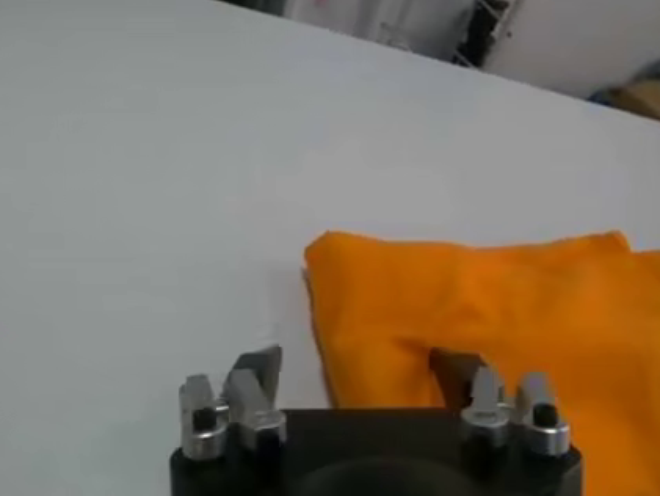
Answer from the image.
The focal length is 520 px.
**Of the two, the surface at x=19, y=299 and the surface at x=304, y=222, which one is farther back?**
the surface at x=304, y=222

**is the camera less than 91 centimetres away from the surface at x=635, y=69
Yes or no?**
no

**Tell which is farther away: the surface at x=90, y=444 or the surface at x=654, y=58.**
the surface at x=654, y=58

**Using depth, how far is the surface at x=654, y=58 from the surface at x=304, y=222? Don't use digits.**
two hundred fifty-six centimetres

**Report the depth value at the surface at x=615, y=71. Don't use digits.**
two hundred twenty-five centimetres

